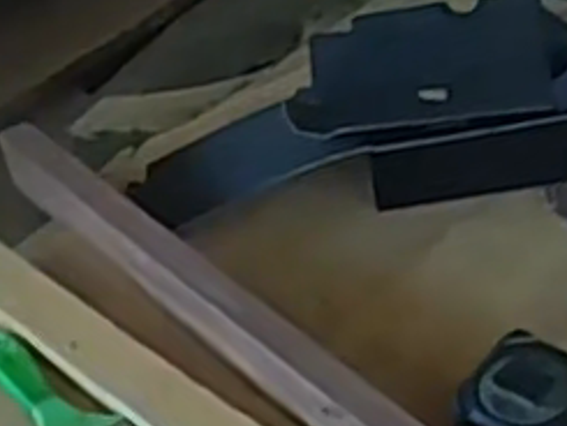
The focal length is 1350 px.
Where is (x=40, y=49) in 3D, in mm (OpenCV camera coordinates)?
(-304, -205, 1724)

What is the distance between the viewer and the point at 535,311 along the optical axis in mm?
852

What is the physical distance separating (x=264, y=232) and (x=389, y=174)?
0.105 m

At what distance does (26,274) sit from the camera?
915 millimetres

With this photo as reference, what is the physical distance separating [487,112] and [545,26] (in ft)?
0.376

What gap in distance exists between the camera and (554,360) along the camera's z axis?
749 mm

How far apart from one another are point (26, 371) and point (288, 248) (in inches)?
7.83

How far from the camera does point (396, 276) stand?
0.902 metres

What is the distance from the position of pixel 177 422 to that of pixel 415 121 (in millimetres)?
271

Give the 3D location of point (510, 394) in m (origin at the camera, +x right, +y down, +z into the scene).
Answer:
(0.126, 0.101, 0.742)

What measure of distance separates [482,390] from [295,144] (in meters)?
0.253

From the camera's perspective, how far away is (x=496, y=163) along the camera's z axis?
35.52 inches

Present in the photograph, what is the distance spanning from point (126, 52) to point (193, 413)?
3.466 ft

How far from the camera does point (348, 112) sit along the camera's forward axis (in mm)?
952

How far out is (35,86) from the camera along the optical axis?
1.678 m

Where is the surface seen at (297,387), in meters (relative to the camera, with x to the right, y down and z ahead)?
(0.008, 0.101, 0.776)

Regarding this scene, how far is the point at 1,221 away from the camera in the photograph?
1.568 meters

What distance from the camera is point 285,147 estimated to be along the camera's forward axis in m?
0.934
